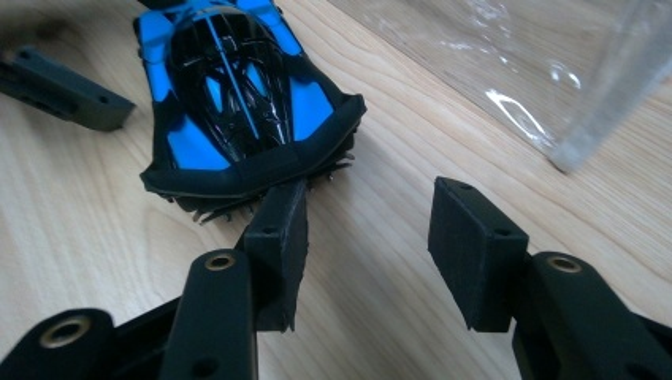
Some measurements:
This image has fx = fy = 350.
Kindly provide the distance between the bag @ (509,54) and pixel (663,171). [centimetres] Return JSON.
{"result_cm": 8.4}

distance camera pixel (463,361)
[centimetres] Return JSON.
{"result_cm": 10.8}

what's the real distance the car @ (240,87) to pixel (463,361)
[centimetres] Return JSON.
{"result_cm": 11.9}

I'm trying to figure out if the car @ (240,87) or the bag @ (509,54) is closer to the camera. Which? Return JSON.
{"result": "car"}

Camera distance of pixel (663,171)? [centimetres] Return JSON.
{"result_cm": 14.0}

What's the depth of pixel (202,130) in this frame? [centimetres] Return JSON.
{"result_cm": 12.7}

